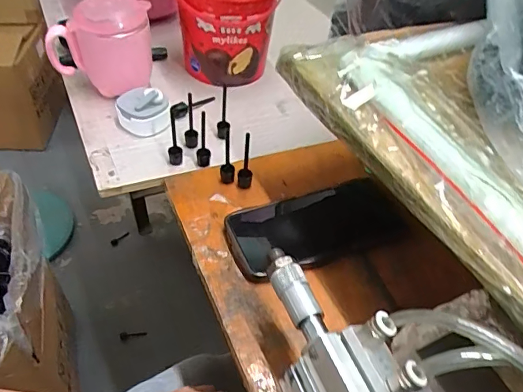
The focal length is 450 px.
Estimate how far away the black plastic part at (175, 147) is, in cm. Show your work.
Edges: (172, 109), (172, 165)
Real size: about 5.8 cm
Size in pixels = 165 - 109 = 56 px
Distance from the camera = focal length * real size / size in pixels = 450 * 5.8 / 56 = 46.6 cm
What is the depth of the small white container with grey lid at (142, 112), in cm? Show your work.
Edges: (115, 109), (170, 109)
Real size: about 6.1 cm
Size in pixels = 170 - 115 = 55 px
Distance from the camera = focal length * real size / size in pixels = 450 * 6.1 / 55 = 49.9 cm
